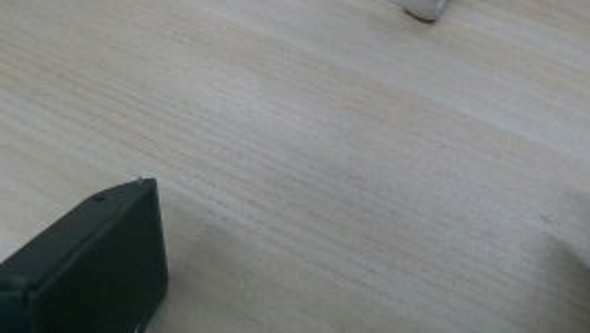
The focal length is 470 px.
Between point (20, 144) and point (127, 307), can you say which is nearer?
point (127, 307)

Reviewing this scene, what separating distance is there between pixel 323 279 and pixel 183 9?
0.09 m

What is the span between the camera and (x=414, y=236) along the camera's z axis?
101 mm

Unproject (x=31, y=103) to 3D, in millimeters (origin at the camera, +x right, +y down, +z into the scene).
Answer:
(-66, -16, 126)

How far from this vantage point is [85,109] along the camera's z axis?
0.405ft

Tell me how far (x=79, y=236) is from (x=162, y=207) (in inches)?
1.63

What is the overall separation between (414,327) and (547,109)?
6.4 centimetres

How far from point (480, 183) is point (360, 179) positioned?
28 mm

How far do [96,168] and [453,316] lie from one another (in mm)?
87

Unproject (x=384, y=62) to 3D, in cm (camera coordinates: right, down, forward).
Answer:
(2.4, -2.8, 12.3)

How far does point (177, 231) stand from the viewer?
0.11 metres

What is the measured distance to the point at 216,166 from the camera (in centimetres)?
11.3

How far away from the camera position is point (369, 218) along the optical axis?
0.340ft

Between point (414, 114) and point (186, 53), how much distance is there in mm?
63

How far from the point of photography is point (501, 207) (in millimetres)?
102

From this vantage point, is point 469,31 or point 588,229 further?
point 469,31

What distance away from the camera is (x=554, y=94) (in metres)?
0.11

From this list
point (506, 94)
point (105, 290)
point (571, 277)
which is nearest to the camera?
point (105, 290)

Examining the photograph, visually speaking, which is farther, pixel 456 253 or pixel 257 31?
pixel 257 31

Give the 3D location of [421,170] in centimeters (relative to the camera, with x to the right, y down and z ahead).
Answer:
(2.9, 0.1, 10.8)

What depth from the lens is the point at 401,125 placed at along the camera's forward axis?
11.4 centimetres

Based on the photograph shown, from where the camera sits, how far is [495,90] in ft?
0.38

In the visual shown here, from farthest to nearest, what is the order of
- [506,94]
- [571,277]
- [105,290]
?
[506,94]
[571,277]
[105,290]
